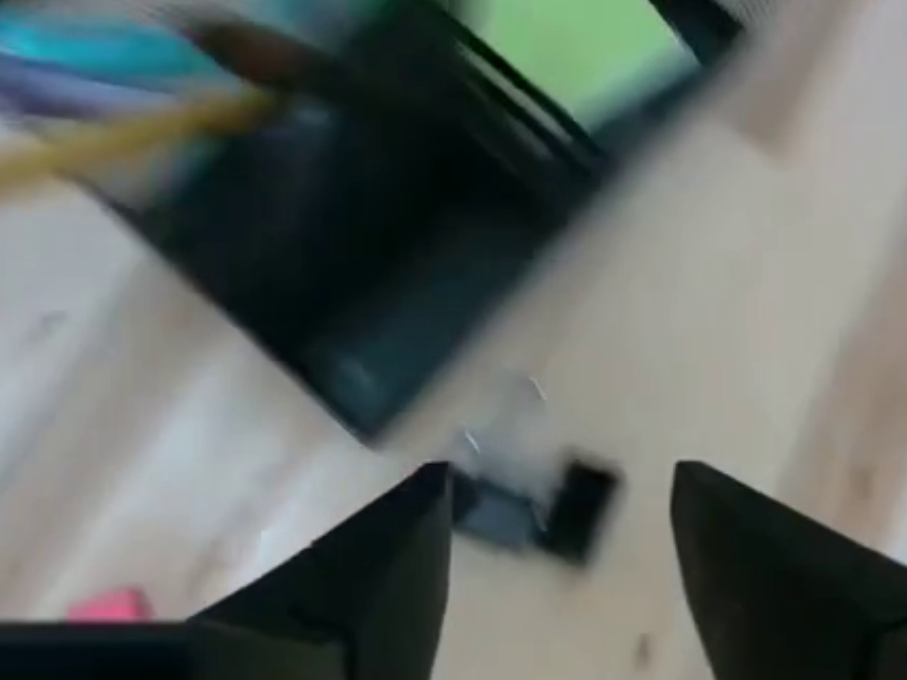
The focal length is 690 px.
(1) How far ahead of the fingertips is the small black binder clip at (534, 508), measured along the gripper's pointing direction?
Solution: 3.7 inches
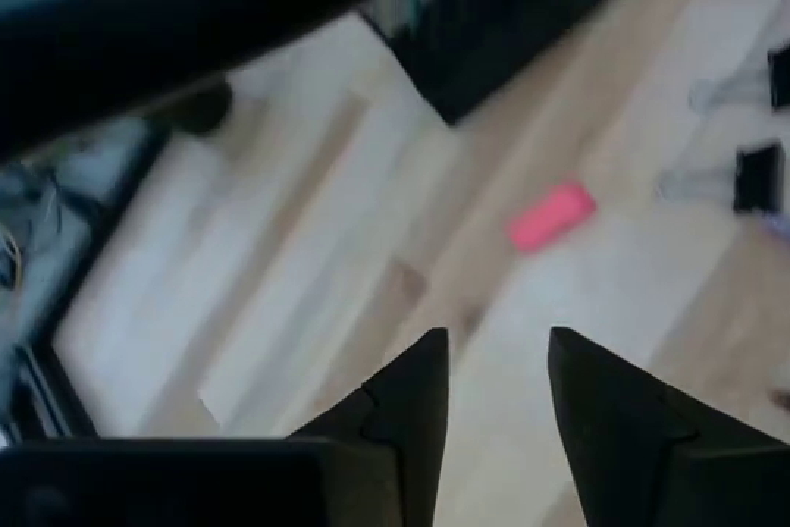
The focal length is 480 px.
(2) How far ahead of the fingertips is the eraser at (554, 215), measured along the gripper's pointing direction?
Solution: 6.7 inches
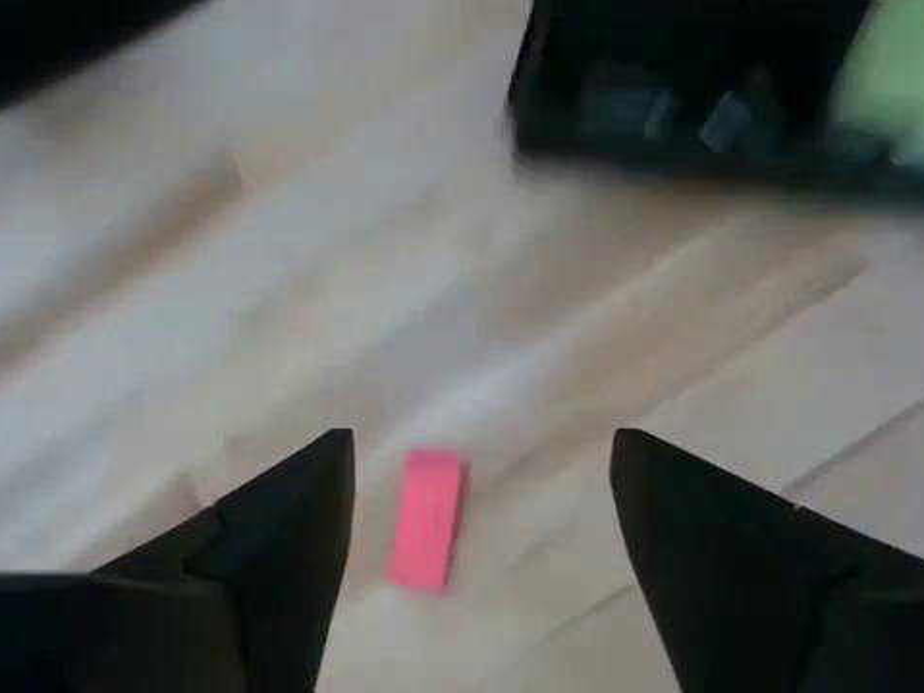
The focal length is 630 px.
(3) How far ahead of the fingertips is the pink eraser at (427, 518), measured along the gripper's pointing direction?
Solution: 3.6 inches
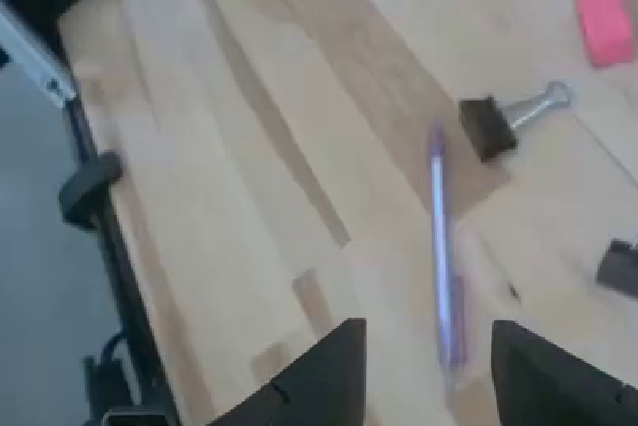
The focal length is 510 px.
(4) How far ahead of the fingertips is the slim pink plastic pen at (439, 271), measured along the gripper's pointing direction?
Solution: 5.5 inches
